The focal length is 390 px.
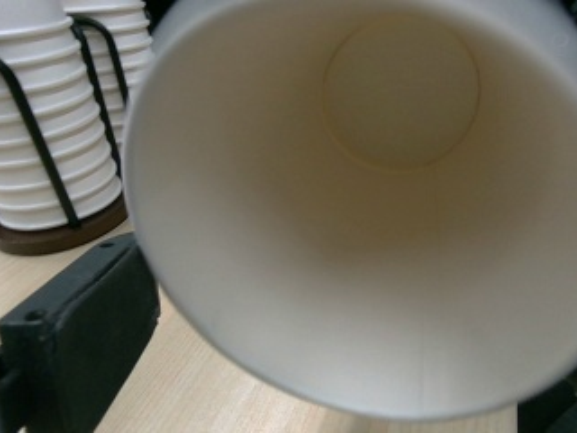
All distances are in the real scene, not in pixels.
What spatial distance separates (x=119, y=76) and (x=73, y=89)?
0.068 metres

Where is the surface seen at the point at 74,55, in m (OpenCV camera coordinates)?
(-0.134, -0.102, 0.250)

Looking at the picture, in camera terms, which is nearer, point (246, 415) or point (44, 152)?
point (246, 415)

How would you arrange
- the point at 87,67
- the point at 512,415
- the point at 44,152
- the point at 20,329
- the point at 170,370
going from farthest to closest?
the point at 87,67, the point at 44,152, the point at 170,370, the point at 512,415, the point at 20,329

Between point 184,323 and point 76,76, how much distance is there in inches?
6.65

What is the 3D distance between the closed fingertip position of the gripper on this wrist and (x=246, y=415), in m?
0.101

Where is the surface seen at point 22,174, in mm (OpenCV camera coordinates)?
(-165, -26, 246)

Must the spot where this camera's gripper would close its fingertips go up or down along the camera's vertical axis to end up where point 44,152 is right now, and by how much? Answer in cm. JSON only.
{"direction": "up", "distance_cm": 4.6}

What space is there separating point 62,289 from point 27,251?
23.9 centimetres

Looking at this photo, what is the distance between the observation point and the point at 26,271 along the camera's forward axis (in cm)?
25.6

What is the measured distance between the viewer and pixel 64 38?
0.240 metres

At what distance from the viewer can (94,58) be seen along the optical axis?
0.974ft

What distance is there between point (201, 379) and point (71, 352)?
5.16 inches

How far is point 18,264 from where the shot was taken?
26.3 cm

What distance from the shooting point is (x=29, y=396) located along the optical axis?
0.063 m

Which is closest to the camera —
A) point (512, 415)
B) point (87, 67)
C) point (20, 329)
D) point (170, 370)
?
point (20, 329)

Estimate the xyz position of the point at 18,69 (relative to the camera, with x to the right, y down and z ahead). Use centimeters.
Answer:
(-14.9, -8.1, 22.0)

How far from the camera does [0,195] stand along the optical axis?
0.842 ft

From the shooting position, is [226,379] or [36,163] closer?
[226,379]

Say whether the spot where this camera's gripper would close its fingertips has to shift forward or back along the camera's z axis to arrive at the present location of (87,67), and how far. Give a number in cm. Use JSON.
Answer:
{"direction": "forward", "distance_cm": 15.4}

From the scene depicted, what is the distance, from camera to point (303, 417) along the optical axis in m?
0.167

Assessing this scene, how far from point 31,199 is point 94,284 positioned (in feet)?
0.746

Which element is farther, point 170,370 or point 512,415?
point 170,370

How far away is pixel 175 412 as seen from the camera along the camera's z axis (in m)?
0.172

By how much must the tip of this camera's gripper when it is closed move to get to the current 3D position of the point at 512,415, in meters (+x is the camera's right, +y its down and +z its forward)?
(0.081, 0.076, 0.046)

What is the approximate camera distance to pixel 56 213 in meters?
0.264

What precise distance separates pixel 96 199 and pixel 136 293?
0.225 meters
